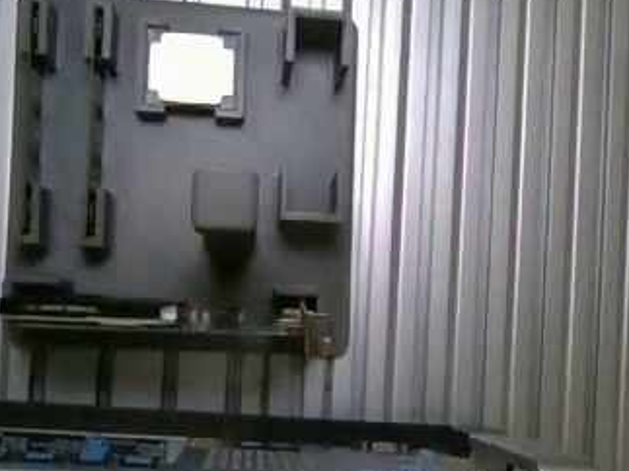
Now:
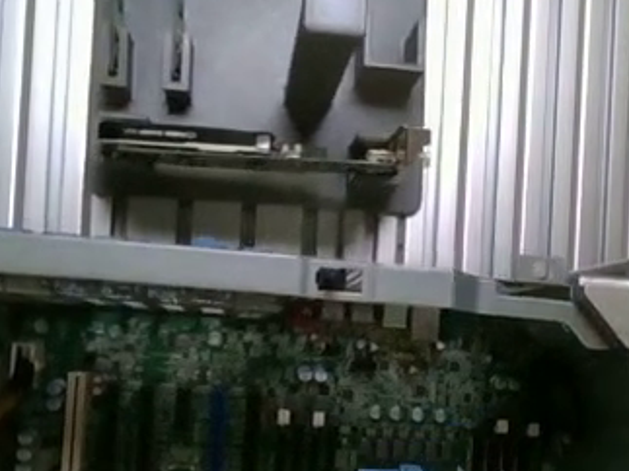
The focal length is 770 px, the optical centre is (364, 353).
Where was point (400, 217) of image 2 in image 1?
[327, 359]
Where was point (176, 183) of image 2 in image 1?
[96, 336]
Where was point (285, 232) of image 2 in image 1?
[209, 379]
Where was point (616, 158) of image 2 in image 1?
[553, 292]
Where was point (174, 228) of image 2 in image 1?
[94, 379]
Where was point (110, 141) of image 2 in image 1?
[11, 316]
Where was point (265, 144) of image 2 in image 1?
[171, 315]
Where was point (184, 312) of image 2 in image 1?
hidden
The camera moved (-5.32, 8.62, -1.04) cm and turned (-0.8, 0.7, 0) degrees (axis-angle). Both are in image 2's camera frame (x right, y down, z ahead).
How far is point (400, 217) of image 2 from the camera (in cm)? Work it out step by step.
Same point in image 1: (327, 359)
Lens distortion: small
Without the rotation = (327, 359) rotated by (0.8, -0.7, 0) degrees = (318, 348)
Shift in y = 348 - 217 = 131 px
Pixels from centre = 348 - 353 = -5 px
Depth = (focal length · move down - pixels from centre · move ahead) / shift = (770 · 8.62 - (-5) · (-1.04)) / 131 = (6637.4 - 5.2) / 131 = 6632.2 / 131 = 50.6 cm
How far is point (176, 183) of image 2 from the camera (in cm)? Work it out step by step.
Same point in image 1: (96, 336)
Lens distortion: small
Without the rotation = (96, 336) rotated by (0.8, -0.7, 0) degrees = (85, 325)
Shift in y = 325 - 183 = 142 px
Pixels from centre = 325 - 353 = -28 px
Depth = (focal length · move down - pixels from centre · move ahead) / shift = (770 · 8.62 - (-28) · (-1.04)) / 142 = (6637.4 - 29.12) / 142 = 6608.28 / 142 = 46.5 cm
